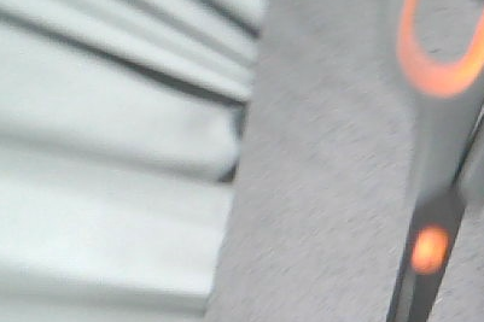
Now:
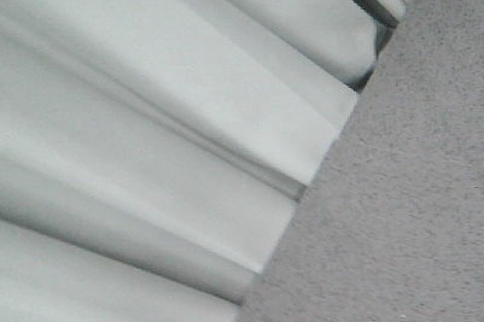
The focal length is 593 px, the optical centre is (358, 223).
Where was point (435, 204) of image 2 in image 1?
[334, 288]
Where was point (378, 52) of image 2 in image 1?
[239, 136]
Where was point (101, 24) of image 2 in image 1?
out of view
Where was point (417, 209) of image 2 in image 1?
[318, 297]
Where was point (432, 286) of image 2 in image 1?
out of view
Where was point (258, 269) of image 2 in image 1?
out of view
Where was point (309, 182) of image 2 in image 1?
[209, 294]
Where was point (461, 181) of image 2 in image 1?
[352, 257]
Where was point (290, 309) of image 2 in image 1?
out of view
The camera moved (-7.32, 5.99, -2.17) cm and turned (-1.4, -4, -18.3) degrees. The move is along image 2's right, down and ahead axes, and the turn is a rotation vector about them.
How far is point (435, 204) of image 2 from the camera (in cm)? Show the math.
Same point in image 1: (334, 288)
Lens distortion: small
Corrected for the turn = (334, 288) rotated by (1.4, 4, 18.3) degrees = (358, 269)
Shift in x = 358 - 435 = -77 px
Pixels from centre = 358 - 358 = 0 px
Depth = (focal length * move right - pixels from centre * move ahead) / shift = (593 * (-7.32) - 0 * (-2.17)) / (-77) = (-4340.76 - 0) / (-77) = -4340.76 / (-77) = 56.4 cm
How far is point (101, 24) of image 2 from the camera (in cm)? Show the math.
Same point in image 1: out of view, so can't triangulate
Estimated depth ≈ 47.1 cm
